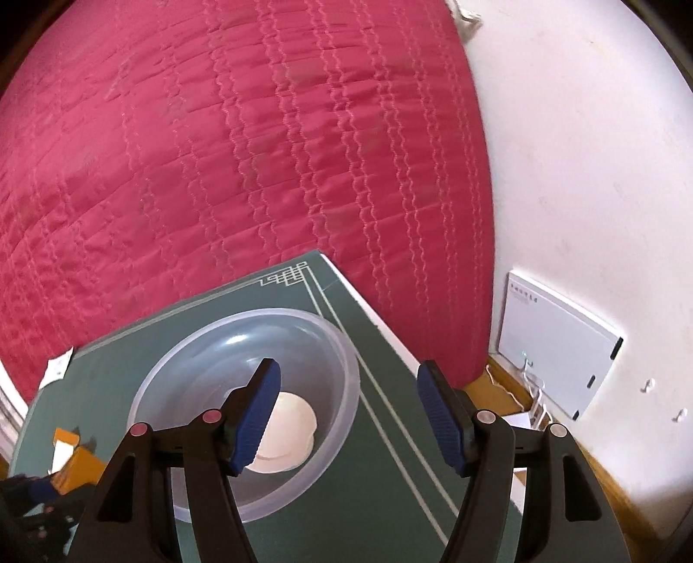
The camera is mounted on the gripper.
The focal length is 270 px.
1. Out of pixel 330,519 and pixel 461,192, which one is the farther away?
pixel 461,192
2. depth from camera for pixel 299,123
40.4 centimetres
3. What's the spatial distance between pixel 521,341 and pixel 390,98?
75.6 centimetres
